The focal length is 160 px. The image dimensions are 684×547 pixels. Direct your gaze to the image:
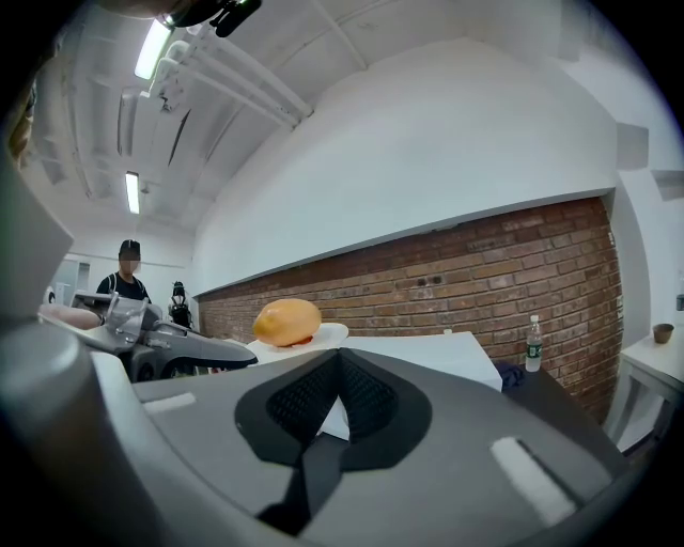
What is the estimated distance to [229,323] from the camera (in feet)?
6.108

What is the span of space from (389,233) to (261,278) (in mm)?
1258

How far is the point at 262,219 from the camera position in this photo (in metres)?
1.275

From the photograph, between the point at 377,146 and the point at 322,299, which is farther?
the point at 322,299

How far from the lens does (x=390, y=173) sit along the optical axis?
69.7 cm

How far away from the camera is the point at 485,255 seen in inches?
22.33

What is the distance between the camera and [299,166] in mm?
1077

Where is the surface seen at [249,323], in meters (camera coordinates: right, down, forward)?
(-0.971, 0.548, 1.537)

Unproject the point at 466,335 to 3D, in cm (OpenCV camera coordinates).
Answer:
(37.4, 19.3, 39.3)

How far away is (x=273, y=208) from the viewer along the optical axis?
120.0 cm

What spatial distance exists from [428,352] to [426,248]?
511mm

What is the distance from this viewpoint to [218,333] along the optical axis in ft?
6.973

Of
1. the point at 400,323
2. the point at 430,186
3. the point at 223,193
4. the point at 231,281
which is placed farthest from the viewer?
the point at 223,193

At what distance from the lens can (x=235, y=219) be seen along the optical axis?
163.6 cm

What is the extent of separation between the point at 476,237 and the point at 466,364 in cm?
60.1

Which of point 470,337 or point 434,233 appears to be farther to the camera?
point 434,233

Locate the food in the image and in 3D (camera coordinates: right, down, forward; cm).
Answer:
(285, 321), at (-6.9, 6.2, 19.0)

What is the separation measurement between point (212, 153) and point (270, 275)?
1950 millimetres
